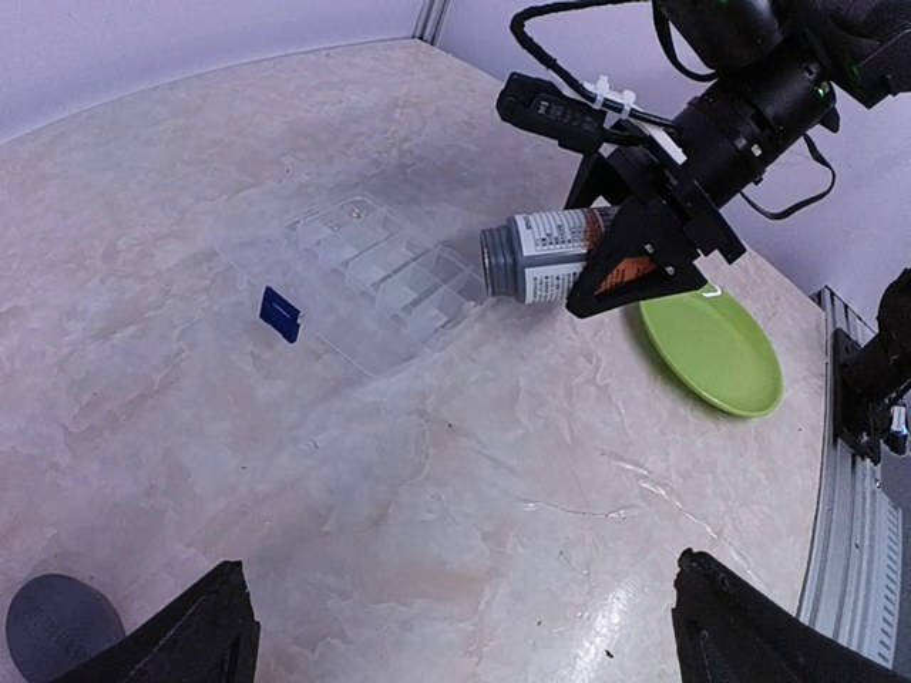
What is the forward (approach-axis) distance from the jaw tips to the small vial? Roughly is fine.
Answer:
The along-axis distance from the fingertips to the small vial works out to 20 cm.
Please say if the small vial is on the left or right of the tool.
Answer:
With the gripper as reference, the small vial sits to the right.
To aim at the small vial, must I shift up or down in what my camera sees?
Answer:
Per the wrist feed, pointing the jaws at the small vial needs a move up.
